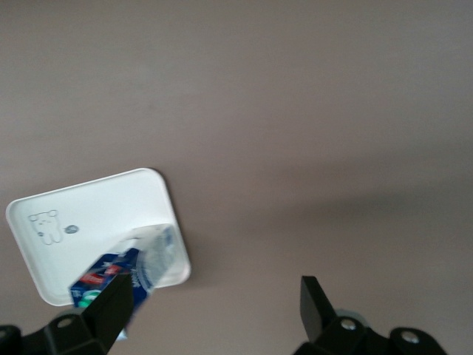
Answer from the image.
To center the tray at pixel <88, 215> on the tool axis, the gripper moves 260 mm left and 49 mm down.
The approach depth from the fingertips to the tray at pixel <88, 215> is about 356 mm.
